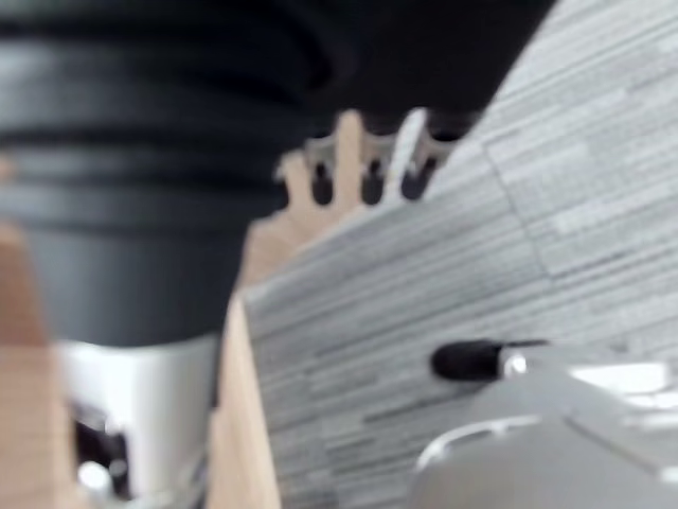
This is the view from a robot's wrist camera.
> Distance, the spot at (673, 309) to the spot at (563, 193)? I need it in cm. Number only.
24.0
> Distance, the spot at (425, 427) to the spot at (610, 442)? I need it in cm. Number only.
49.8
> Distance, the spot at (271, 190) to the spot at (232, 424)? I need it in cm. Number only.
67.8
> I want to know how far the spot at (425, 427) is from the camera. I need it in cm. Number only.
55.7
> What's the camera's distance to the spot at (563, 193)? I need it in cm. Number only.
56.6
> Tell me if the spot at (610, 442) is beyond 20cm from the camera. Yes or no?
no
